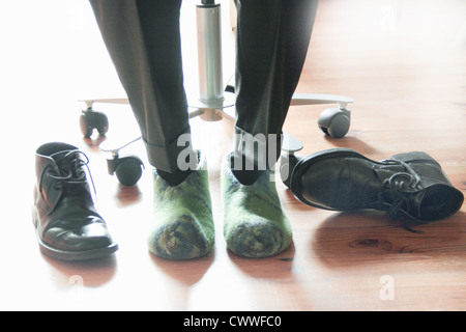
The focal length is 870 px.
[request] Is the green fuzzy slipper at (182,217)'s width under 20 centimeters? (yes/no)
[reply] yes
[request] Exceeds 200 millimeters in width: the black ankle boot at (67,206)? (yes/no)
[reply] no
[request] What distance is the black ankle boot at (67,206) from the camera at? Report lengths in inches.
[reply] about 58.9 inches
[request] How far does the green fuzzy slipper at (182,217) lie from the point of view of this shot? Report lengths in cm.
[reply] about 145.8 centimeters
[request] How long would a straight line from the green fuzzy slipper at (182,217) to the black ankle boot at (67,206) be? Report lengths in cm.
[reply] about 20.3 centimeters
